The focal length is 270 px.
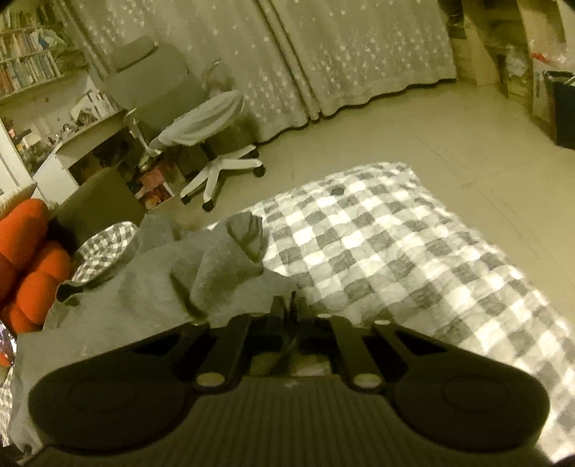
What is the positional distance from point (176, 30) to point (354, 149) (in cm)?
129.7

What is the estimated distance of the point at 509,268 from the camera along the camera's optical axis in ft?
0.460

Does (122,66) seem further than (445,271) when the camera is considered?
Yes

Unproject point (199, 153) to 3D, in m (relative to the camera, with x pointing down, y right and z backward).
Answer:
(-0.523, -0.550, -1.516)

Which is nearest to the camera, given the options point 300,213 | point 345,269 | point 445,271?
point 445,271

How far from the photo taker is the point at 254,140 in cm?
162.9

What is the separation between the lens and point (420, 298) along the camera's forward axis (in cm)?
14.4

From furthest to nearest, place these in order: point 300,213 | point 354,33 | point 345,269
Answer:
point 354,33, point 300,213, point 345,269

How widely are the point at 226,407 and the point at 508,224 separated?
0.797 m

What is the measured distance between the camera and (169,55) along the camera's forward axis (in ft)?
3.925

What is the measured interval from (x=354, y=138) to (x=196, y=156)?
3.169 feet

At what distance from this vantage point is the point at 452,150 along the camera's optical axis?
878mm

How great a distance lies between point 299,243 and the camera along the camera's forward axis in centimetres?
22.3

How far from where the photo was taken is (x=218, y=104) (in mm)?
1070

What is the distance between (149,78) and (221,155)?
65.3cm

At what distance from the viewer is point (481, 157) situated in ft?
2.545

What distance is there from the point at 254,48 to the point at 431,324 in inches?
65.33

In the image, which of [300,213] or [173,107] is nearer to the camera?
[300,213]

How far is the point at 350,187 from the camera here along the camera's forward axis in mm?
253

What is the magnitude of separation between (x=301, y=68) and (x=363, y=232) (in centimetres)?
152.0

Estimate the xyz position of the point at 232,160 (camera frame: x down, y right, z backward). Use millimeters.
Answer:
(-413, -300, -1351)

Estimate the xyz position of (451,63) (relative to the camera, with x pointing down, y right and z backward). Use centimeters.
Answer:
(-120.6, 111.7, -127.9)
